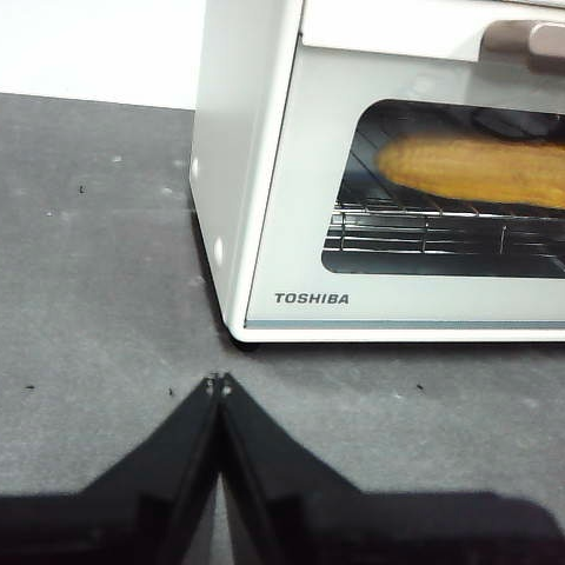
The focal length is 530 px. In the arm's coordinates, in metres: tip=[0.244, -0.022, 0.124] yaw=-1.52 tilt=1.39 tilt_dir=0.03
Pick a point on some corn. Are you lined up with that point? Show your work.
Corn: at (486, 170)
Spot straight below the gripper: below the image
Offset right in the image ≈ 0.123 m
Offset up in the image ≈ 0.156 m
Image right, in the arm's axes = (cos(yaw), sin(yaw)) = (cos(-1.52), sin(-1.52)) = (0.051, -0.999)
Image up, in the arm's axes = (-sin(yaw), cos(yaw)) = (0.999, 0.051)
Move = offset right × image right + offset up × image up = 0.123 × (0.051, -0.999) + 0.156 × (0.999, 0.051) = (0.162, -0.115) m
Goal = tip + move = (0.244, -0.022) + (0.162, -0.115) = (0.406, -0.137) m
Length of the move = √(0.162² + (-0.115)²) = 0.199 m
Lined up (within 0.02 m)? 0.199 ≥ 0.02, so no
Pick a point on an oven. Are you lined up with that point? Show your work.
Oven: at (268, 152)
Spot straight below the gripper: below the image
Offset right in the image ≈ 0.017 m
Offset up in the image ≈ 0.134 m
Image right, in the arm's axes = (cos(yaw), sin(yaw)) = (cos(-1.52), sin(-1.52)) = (0.051, -0.999)
Image up, in the arm's axes = (-sin(yaw), cos(yaw)) = (0.999, 0.051)
Move = offset right × image right + offset up × image up = 0.017 × (0.051, -0.999) + 0.134 × (0.999, 0.051) = (0.135, -0.010) m
Goal = tip + move = (0.244, -0.022) + (0.135, -0.010) = (0.379, -0.032) m
Length of the move = √(0.135² + (-0.010)²) = 0.135 m
Lined up (within 0.02 m)? 0.135 ≥ 0.02, so no
